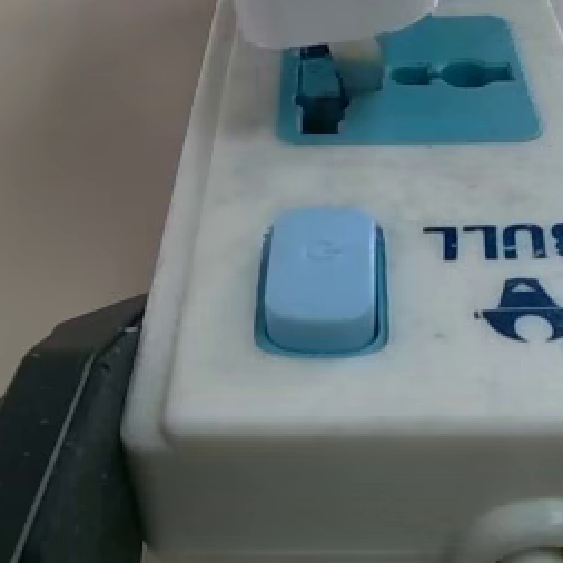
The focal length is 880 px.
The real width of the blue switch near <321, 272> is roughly 1.2 centimeters.
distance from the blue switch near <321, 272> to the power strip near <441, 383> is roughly 1.7 centimeters
